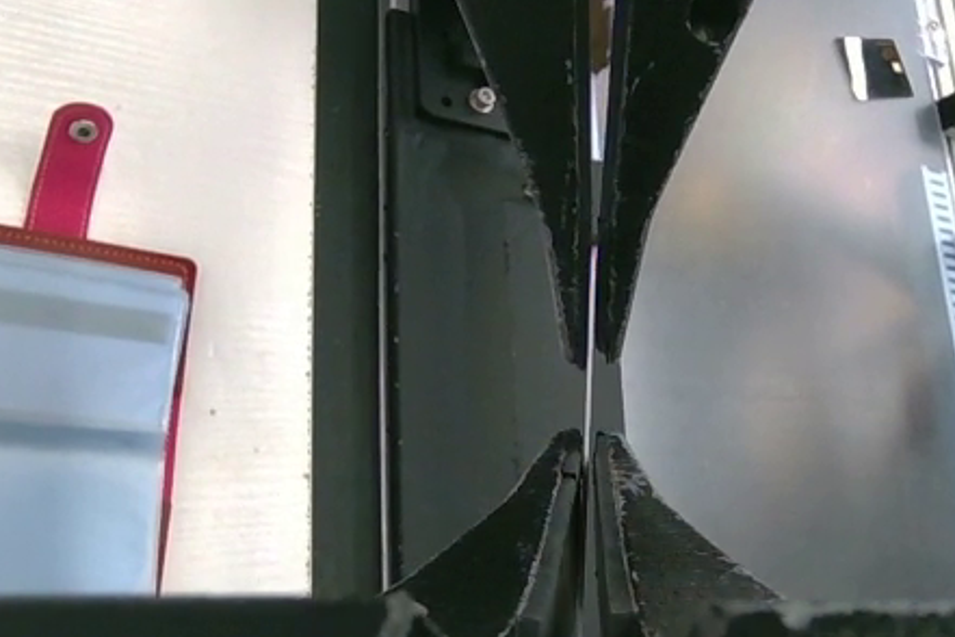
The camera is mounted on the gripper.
1. Would the gripper still be short of the red tab strap located at (81, 128) after advancing 18 inches in the direction it points?
no
2. Operator check: the red tab strap located at (81, 128) left or right of TCP?
left
